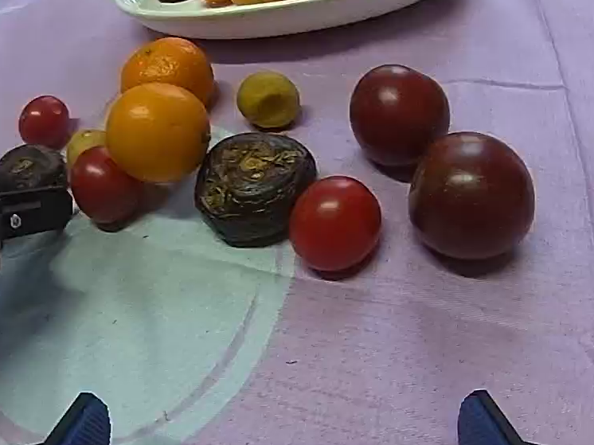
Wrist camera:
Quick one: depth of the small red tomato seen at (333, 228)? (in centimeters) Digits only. 14.8
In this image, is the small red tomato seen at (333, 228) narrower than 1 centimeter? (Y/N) N
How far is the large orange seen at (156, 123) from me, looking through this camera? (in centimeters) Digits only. 16.0
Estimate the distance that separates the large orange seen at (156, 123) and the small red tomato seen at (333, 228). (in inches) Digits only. 2.8
